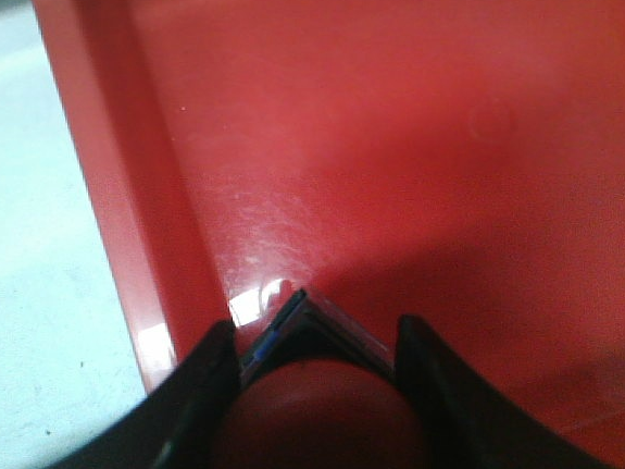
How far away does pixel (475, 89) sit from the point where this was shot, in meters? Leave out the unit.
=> 0.197
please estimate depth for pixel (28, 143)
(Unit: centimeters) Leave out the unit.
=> 20.1
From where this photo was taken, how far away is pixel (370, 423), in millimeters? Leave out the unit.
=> 88
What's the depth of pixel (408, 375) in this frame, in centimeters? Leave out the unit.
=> 10.4
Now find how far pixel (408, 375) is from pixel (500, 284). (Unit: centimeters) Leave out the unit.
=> 10.1
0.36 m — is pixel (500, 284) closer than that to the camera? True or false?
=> True.
